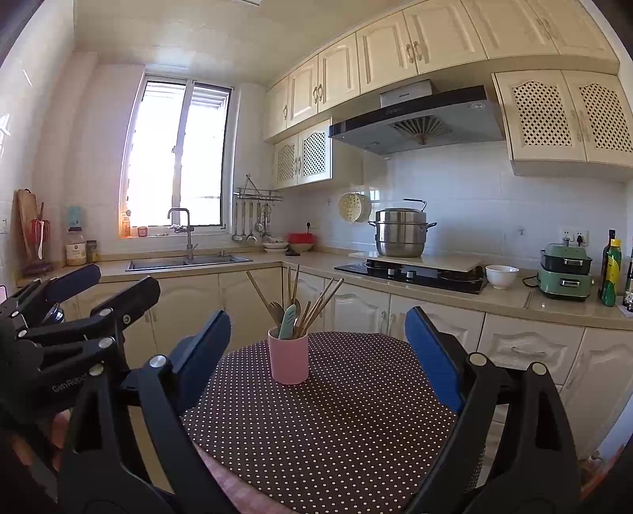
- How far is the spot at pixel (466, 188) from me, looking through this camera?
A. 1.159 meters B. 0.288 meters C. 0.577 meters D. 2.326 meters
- A
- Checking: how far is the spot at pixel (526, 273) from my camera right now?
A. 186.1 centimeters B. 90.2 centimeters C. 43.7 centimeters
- B
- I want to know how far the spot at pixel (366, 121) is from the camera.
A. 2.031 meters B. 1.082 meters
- B
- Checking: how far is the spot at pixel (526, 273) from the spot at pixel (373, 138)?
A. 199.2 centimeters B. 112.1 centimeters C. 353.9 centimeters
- B
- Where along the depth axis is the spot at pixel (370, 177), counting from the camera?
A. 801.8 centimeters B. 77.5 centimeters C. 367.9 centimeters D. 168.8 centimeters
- D
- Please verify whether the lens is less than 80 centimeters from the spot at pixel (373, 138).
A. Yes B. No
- B
